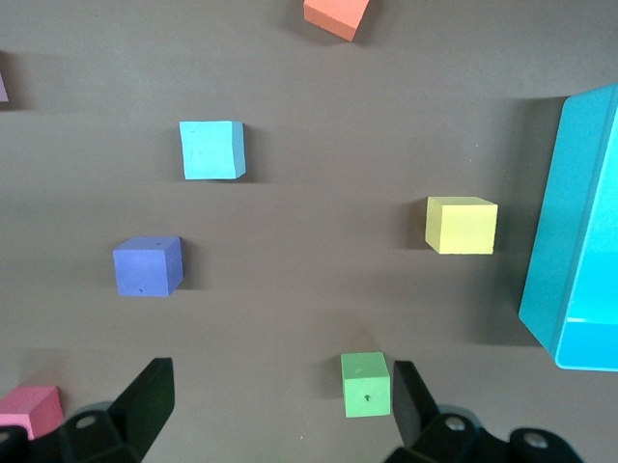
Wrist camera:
Across and up/down, how far is the orange block seen at (x=340, y=16) from where the TCP is pointing?
a: 4 cm right, then 25 cm down
b: 4 cm left, then 25 cm down
c: 4 cm left, then 25 cm up
d: 4 cm right, then 25 cm up
Answer:
d
How much approach distance remains between the fingertips and the orange block seen at (x=340, y=16)?
a: 24 cm
b: 13 cm
Answer:
a
